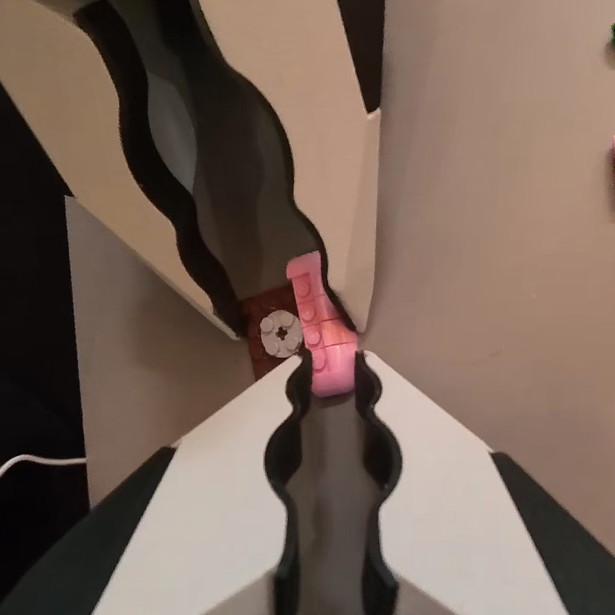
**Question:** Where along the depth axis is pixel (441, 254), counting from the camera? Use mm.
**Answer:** 148 millimetres.

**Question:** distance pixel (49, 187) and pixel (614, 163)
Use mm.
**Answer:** 228 millimetres.

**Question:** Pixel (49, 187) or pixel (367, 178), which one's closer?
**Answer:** Pixel (367, 178).

